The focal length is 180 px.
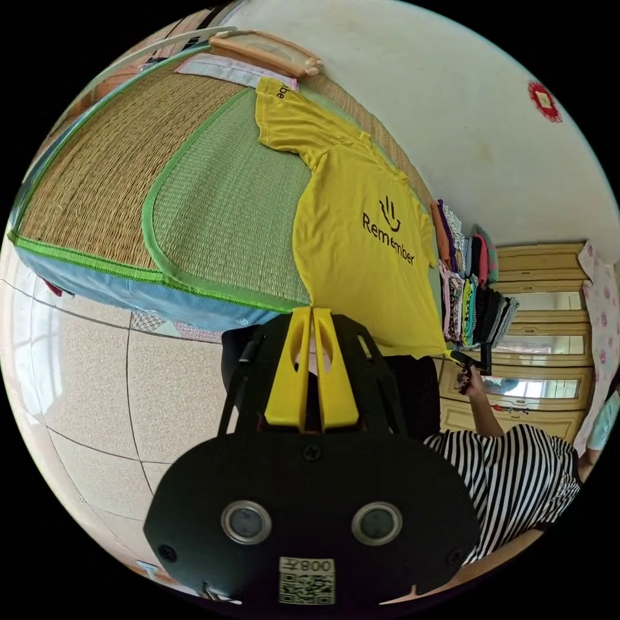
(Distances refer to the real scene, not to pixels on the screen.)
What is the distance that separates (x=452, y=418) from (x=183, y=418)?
3.095 meters

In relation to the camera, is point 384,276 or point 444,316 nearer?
point 384,276

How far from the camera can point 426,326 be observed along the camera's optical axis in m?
0.933

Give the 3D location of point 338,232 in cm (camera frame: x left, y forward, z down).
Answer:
(-7.3, 49.2, -23.9)

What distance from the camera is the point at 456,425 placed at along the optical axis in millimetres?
1822

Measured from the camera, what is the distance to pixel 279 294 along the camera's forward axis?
372mm

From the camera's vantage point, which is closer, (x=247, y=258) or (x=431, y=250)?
(x=247, y=258)

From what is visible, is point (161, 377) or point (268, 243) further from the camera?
point (161, 377)

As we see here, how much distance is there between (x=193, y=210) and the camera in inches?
10.02

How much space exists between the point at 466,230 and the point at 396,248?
199.4cm

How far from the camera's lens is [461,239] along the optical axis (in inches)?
44.61

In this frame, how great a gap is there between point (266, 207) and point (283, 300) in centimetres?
21.3

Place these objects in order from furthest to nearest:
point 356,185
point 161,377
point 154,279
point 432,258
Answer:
point 432,258 → point 161,377 → point 356,185 → point 154,279

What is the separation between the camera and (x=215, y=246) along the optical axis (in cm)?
29.2

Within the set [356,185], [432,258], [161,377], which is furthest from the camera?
[432,258]

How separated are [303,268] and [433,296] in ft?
3.616

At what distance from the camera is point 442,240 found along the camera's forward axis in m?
1.246

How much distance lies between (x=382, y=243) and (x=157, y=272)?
0.711m

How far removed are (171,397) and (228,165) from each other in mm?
1152

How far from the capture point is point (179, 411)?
828mm

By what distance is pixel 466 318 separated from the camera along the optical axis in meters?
1.140

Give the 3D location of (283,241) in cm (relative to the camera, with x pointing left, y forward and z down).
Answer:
(6.6, 38.1, -16.5)

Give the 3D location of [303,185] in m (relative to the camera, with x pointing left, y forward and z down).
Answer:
(0.026, 0.422, -0.355)
